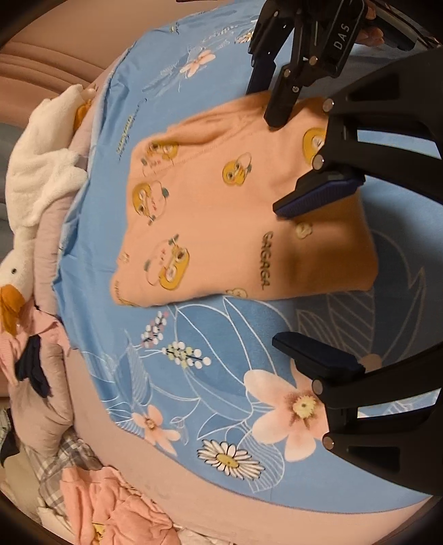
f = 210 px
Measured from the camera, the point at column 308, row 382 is 12.2 cm away.
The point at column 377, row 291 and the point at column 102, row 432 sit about 52.9 cm from each other.
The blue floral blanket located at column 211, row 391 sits 16.4 cm from the camera.
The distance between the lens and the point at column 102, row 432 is 29.4 cm.
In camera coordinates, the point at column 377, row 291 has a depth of 10.4 cm.
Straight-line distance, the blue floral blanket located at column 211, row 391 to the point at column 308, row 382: 8.7 cm.
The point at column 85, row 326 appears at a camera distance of 28.1 cm.
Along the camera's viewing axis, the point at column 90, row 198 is 33.9 cm out.
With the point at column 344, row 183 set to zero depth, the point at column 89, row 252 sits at 24.6 cm.
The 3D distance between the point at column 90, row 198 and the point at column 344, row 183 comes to 43.1 cm.
